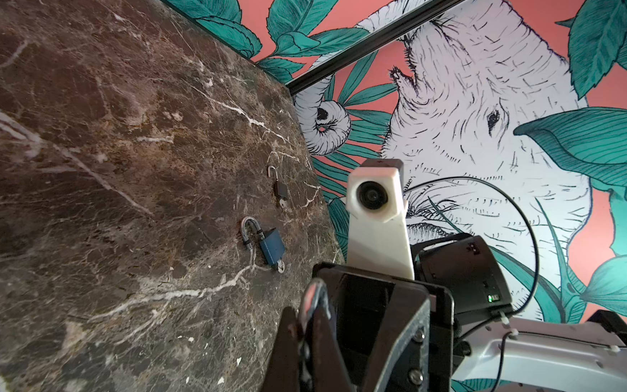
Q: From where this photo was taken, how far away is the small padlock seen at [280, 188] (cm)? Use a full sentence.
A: Measured from the camera, the small padlock seen at [280, 188] is 46.8 centimeters away.
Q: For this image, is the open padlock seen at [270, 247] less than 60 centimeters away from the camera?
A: yes
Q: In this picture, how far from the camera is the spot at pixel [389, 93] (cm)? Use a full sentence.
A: The spot at pixel [389, 93] lies at roughly 69.6 centimeters from the camera.
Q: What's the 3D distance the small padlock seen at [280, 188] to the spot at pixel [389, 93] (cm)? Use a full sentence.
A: The estimated distance from the spot at pixel [389, 93] to the small padlock seen at [280, 188] is 45.4 centimeters.
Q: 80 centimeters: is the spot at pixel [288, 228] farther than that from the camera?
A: no
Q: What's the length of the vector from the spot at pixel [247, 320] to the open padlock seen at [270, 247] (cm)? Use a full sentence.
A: The Euclidean distance from the spot at pixel [247, 320] to the open padlock seen at [270, 247] measures 9.5 centimeters.
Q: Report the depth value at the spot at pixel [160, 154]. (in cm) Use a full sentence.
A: In camera coordinates, the spot at pixel [160, 154] has a depth of 25.8 centimeters.
